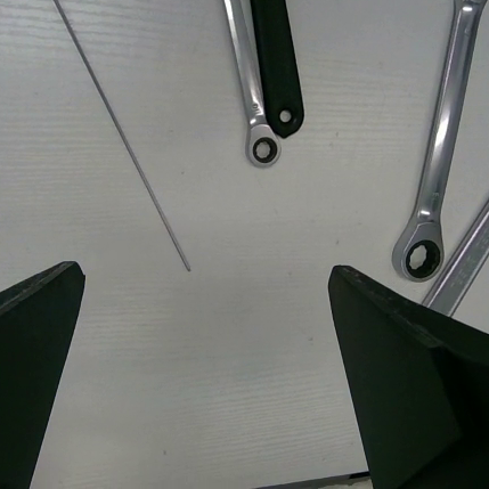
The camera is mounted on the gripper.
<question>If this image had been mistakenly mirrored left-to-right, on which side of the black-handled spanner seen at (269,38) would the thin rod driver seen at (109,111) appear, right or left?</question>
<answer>right</answer>
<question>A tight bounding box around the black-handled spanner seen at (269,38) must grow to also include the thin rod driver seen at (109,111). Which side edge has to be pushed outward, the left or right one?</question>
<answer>left</answer>
